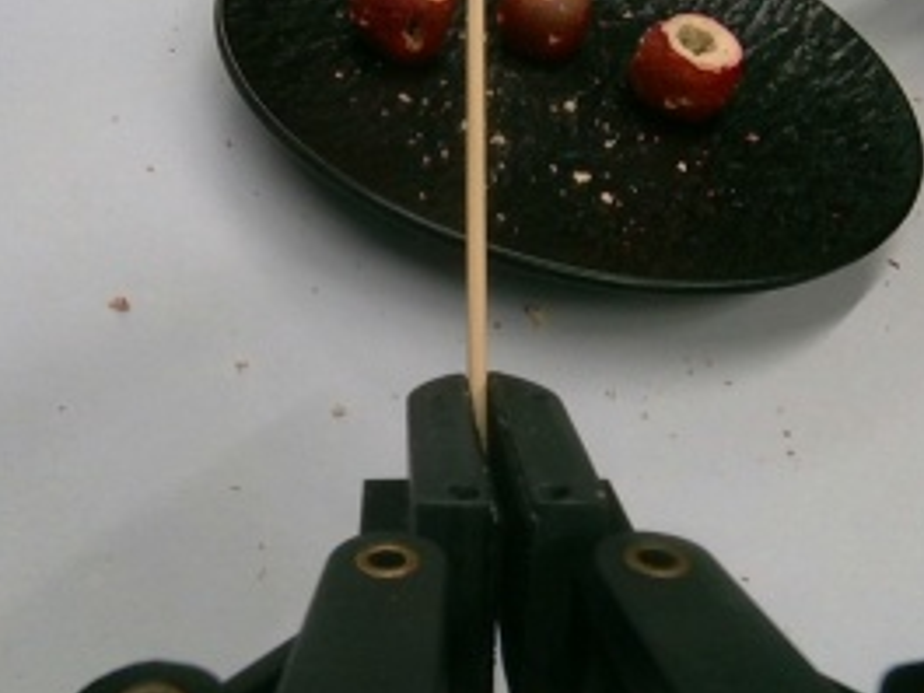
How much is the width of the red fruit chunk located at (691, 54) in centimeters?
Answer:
Approximately 3.1 cm.
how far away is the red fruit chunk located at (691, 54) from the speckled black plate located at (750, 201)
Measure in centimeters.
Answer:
I get 4.8 cm.
